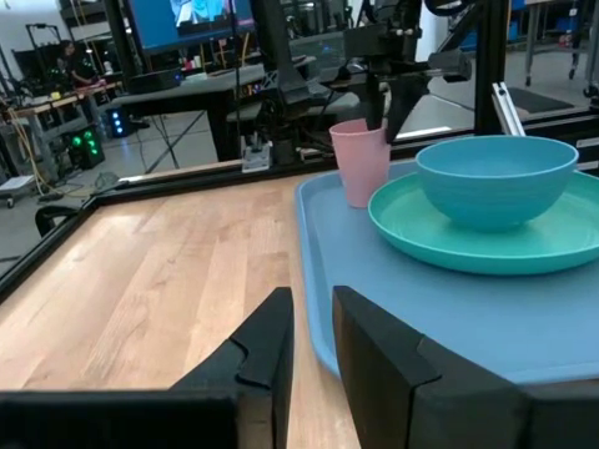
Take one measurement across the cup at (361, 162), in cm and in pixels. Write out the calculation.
Real size ~ 6.6 cm
Edge pixels: (339, 168), (389, 156)
Apparent size = sqrt((389 - 339)**2 + (168 - 156)**2) = 51 px
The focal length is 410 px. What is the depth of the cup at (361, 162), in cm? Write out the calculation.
Depth = focal length * real size / apparent size = 410 * 6.6 / 51 = 53.1 cm
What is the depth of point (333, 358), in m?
0.28
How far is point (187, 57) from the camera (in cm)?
138.3
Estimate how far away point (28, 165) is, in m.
4.34
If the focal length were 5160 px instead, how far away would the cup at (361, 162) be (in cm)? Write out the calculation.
Depth = focal length * real size / apparent size = 5160 * 6.6 / 51 = 667.8 cm
